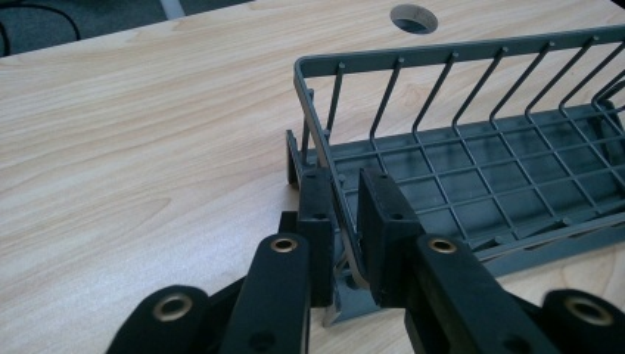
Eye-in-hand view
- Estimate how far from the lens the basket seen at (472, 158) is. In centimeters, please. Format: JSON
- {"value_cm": 20.7}
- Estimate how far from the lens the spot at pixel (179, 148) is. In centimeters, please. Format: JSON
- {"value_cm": 22.3}
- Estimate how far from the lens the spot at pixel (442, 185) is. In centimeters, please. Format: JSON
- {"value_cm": 20.0}
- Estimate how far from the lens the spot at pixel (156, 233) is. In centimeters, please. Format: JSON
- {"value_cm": 19.2}
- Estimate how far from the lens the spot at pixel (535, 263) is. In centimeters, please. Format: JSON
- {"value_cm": 19.6}
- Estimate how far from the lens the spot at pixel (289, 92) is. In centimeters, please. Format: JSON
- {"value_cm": 25.9}
